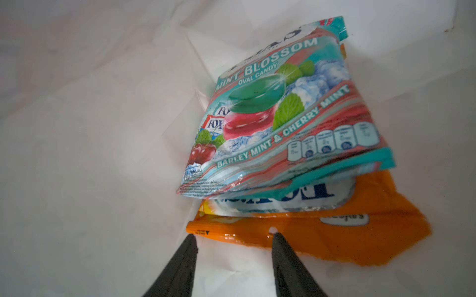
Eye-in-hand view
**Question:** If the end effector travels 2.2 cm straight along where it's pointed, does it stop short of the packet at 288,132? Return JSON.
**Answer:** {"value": true}

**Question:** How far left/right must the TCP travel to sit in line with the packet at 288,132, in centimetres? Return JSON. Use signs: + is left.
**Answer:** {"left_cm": -3.6}

